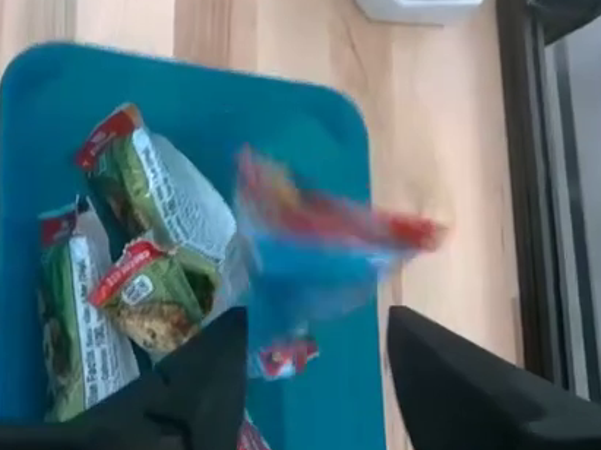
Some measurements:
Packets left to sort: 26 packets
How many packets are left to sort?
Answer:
There are 26 packets left to sort.
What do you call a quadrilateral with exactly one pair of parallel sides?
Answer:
It is called a trapezoid, or a trapezium in British English.
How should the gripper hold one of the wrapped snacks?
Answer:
Gently, so the contents aren't crushed
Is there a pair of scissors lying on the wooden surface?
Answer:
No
In this image, is the teal plastic tray near <319, 152> less than 20 cm from the tips of the fingers? Write 1 for yes and 0 for no.
Answer:
1
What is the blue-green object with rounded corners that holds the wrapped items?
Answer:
A plastic tray or bin
